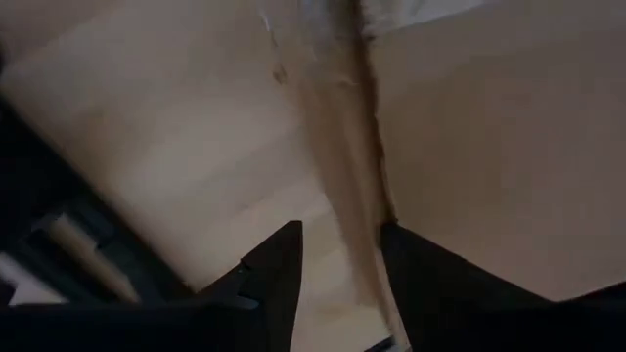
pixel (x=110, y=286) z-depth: 0.27m
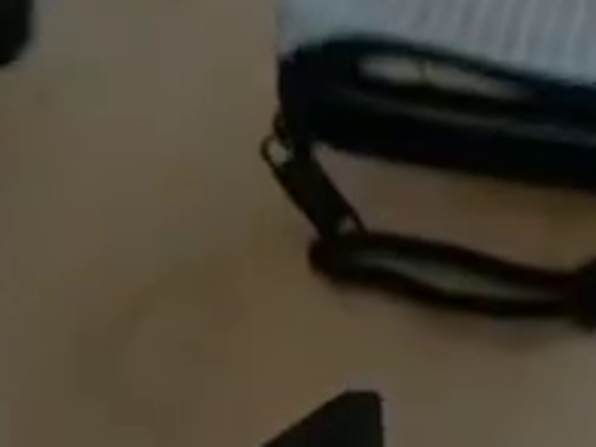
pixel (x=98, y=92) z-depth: 0.19m
